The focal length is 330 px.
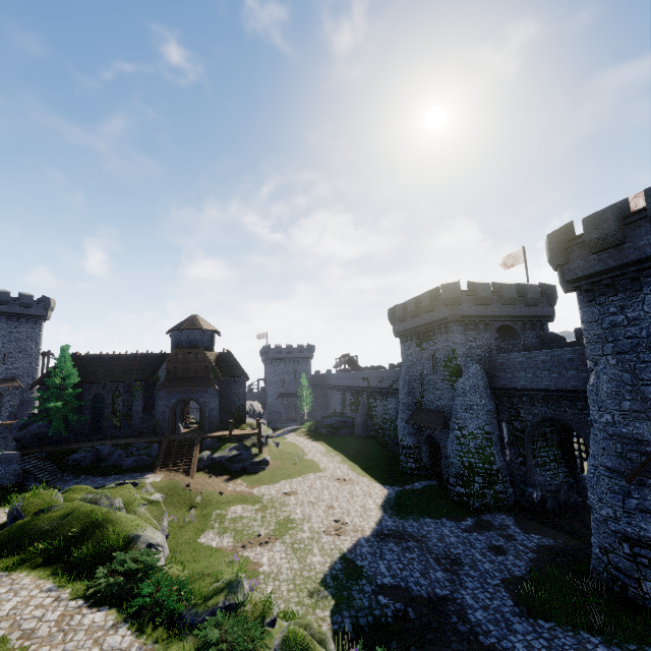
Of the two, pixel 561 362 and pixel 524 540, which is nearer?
pixel 524 540

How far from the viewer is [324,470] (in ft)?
109

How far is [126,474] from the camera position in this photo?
27562mm

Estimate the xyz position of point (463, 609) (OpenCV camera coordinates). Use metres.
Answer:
(5.75, 11.87, 13.59)

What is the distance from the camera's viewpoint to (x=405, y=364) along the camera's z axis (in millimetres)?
34906

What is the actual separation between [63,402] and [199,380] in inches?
490

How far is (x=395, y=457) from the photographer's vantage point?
124ft

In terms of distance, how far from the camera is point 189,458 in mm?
30562

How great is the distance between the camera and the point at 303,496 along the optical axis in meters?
26.1

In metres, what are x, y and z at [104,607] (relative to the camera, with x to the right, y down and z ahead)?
(-7.22, 9.21, 10.62)

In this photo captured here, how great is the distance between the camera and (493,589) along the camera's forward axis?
1479 cm

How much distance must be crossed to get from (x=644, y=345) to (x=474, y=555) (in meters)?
13.4

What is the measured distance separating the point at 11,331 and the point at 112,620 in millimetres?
50543

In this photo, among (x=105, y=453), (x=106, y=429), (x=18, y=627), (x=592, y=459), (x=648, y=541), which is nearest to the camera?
(x=18, y=627)

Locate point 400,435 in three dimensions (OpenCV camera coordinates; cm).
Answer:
(776, 1145, 3378)

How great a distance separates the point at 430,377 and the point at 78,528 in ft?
86.6

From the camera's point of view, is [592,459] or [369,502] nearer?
[592,459]

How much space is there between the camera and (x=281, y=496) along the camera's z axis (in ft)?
86.4

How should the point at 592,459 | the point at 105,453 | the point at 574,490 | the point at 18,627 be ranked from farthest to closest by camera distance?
the point at 105,453, the point at 574,490, the point at 592,459, the point at 18,627

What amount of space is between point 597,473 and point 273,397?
6204cm

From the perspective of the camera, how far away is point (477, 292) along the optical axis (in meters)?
26.8

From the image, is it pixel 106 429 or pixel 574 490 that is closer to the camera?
pixel 574 490

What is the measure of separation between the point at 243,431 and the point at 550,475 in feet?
91.4
